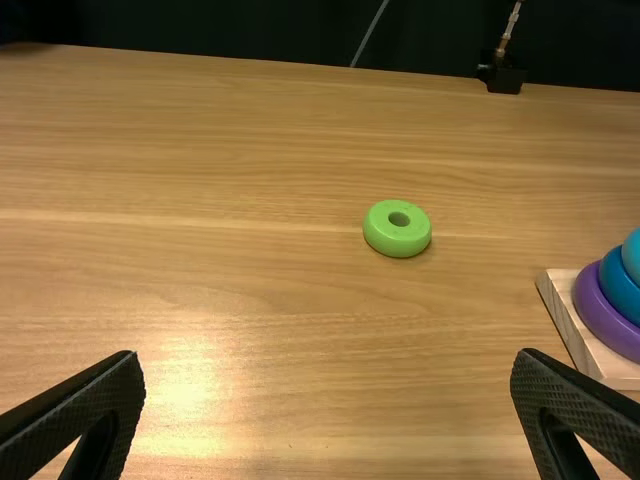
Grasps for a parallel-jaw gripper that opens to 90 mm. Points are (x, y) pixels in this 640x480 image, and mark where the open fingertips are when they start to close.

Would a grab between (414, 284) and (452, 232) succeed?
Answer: No

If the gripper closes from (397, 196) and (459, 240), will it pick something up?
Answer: No

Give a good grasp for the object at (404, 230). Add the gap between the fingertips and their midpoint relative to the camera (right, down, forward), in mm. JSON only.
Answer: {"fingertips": [[350, 221], [441, 247]], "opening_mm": 74, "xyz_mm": [56, -3, 307]}

